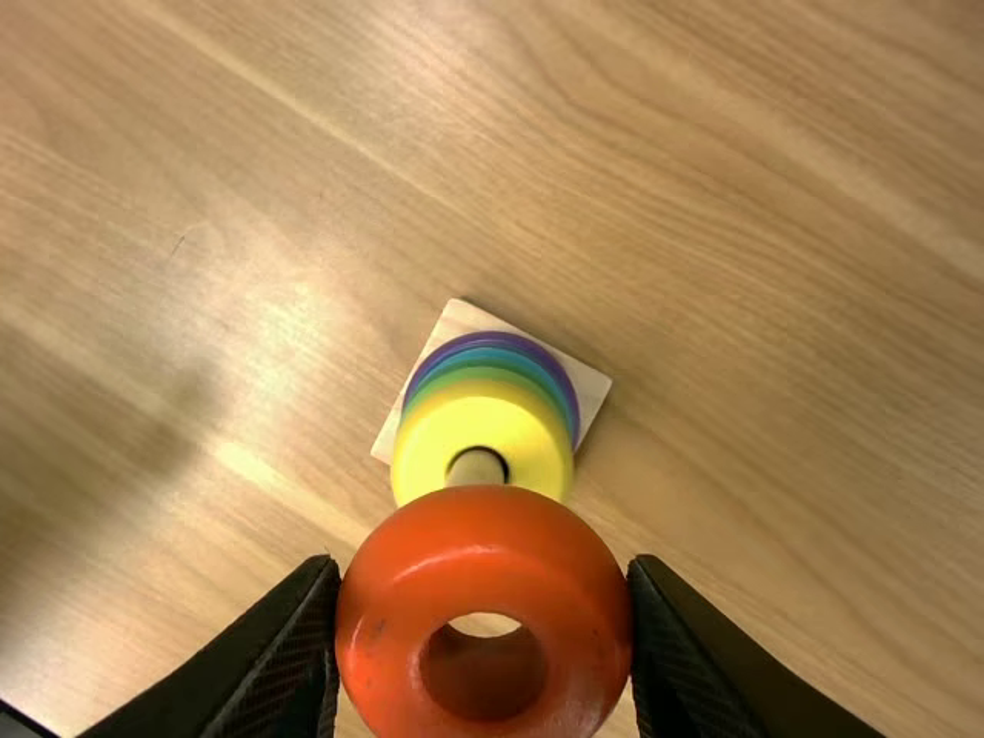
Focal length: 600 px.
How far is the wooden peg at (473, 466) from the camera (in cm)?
15.8
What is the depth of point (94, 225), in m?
0.293
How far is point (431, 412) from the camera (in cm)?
16.3
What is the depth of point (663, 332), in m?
0.289
